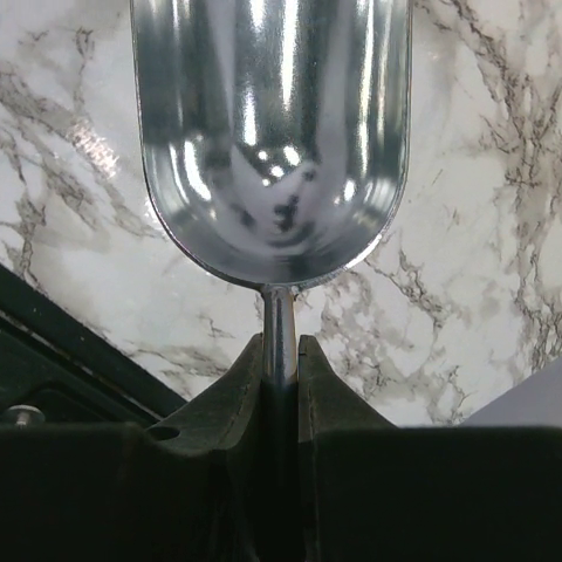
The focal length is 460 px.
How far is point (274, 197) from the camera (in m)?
0.111
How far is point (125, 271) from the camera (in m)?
0.296
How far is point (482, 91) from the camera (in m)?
0.303
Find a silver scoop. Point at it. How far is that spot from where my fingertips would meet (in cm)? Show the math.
Where the fingertips would meet: pixel (286, 344), depth: about 14.9 cm
Silver scoop: pixel (274, 100), depth: about 10.5 cm
Ahead = object depth - fingertip depth = 10.5 - 14.9 = -4.4 cm
Right of the fingertips: about -0.1 cm
Down from the fingertips: about -6.1 cm
Total distance = sqrt(ahead^2 + right^2 + down^2) = sqrt((-4.4)^2 + (-0.1)^2 + (-6.1)^2) = 7.5 cm
